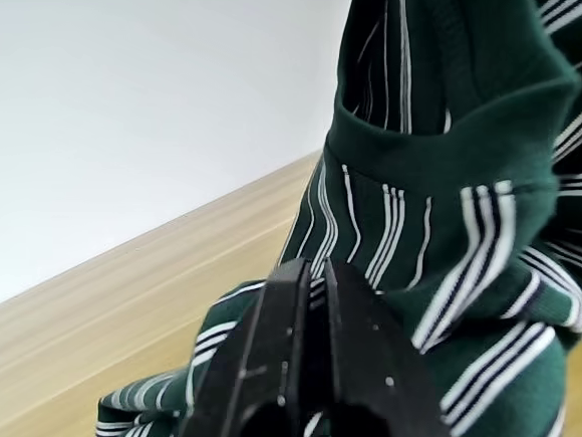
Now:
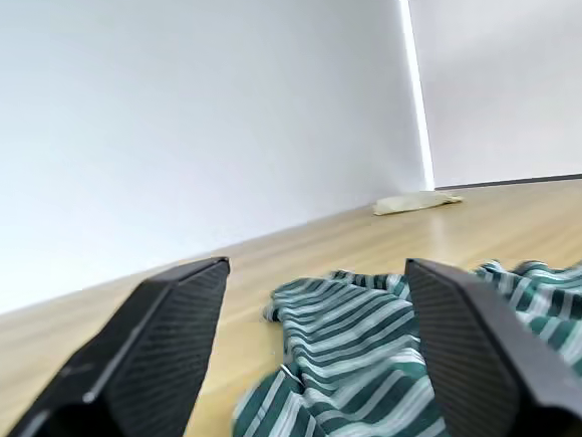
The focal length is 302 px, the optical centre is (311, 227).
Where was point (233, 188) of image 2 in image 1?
[236, 116]
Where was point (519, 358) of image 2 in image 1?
on the gripper
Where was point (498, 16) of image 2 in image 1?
out of view
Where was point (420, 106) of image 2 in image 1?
out of view
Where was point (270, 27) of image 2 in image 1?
out of view
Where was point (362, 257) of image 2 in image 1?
hidden
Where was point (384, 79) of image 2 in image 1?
out of view
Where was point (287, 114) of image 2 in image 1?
out of view
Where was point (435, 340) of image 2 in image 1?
on the gripper
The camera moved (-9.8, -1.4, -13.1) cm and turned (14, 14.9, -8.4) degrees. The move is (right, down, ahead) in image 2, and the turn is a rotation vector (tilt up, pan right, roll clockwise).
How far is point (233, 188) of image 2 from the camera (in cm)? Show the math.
Match in image 1: (236, 116)
Lens distortion: small
With the camera's turn undone = (236, 116) rotated by (-14, -14.9, 8.4) degrees = (166, 172)
Parallax in x = 166 - 233 = -67 px
Pixels from centre = 166 - 311 = -145 px
Depth = (focal length * move right - pixels from centre * move ahead) / parallax = (302 * (-9.8) - (-145) * (-13.1)) / (-67) = (-2959.6 - 1899.5) / (-67) = -4859.1 / (-67) = 72.5 cm
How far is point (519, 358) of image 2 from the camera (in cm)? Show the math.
Match in image 1: it moves with the camera, so can't triangulate
Estimated depth ~ 5.2 cm
